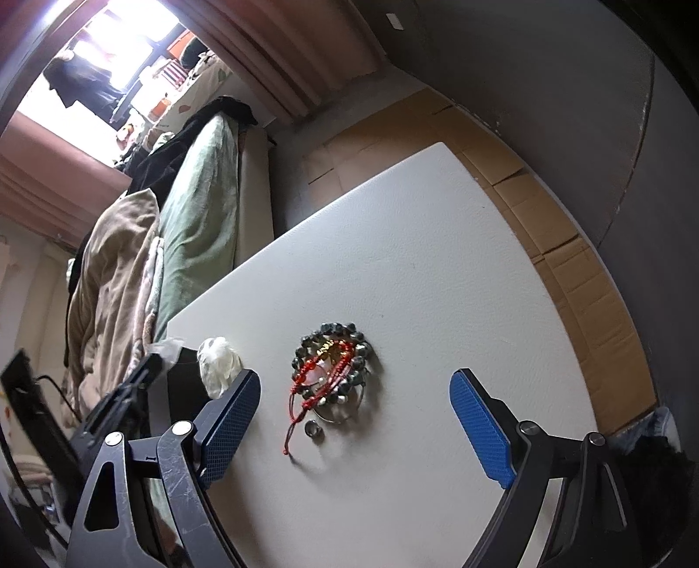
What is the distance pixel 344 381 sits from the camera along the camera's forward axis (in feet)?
0.54

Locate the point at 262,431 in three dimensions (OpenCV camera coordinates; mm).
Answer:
(-76, 110, 200)

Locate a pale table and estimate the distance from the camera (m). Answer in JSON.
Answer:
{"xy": [437, 262], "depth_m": 0.170}

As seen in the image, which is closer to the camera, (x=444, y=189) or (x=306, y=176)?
(x=444, y=189)

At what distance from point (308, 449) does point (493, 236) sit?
19.6cm

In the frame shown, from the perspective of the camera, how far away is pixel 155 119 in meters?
1.07

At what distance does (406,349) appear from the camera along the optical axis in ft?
0.54

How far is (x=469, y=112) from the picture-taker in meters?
0.72

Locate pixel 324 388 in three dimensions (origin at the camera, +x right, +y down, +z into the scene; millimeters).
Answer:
(-18, 55, 163)

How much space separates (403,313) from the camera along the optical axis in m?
0.17

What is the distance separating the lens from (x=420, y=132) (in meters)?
0.82

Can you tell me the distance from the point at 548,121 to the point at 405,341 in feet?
1.98

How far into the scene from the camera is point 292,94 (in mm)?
1052

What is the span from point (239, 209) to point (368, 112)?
2.518 feet

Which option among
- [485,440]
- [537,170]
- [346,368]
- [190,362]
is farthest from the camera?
[537,170]

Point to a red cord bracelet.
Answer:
[323, 380]

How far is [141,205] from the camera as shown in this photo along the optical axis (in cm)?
51.8

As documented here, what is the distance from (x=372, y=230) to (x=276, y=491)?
22.7cm

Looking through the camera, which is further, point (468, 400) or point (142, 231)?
point (142, 231)
